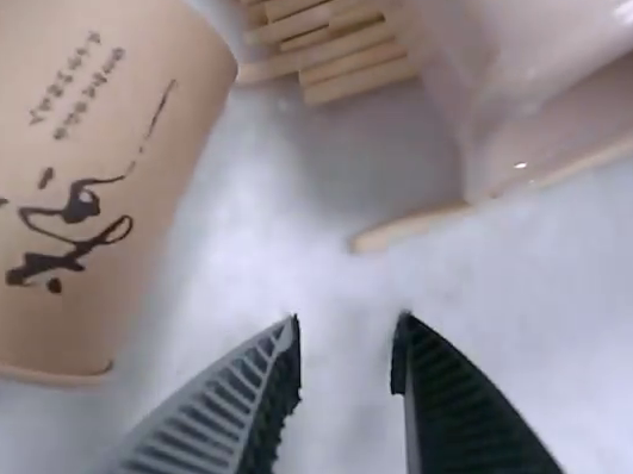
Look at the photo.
Q1. At what distance from the camera does the wooden chopsticks near (318, 23) appear?
A1. 153 mm.

Q2. Which is closer: the surface at (632, 463), the surface at (397, 104)?
A2. The surface at (632, 463).

Q3. Given the surface at (248, 54) and the surface at (79, 356), return the one closer to the camera.
A3. The surface at (79, 356).

Q4. How much distance separates the camera from the surface at (534, 343)?
A4. 131 mm.

Q5. which is deeper the surface at (81, 8) or the surface at (376, 370)
A5. The surface at (376, 370).

Q6. I'm wondering how far the wooden chopsticks near (318, 23) is from the surface at (81, 8).
A6. 64 mm.

Q7. How much is the distance from the surface at (632, 463) to the surface at (79, 356)?
A7. 127 mm.

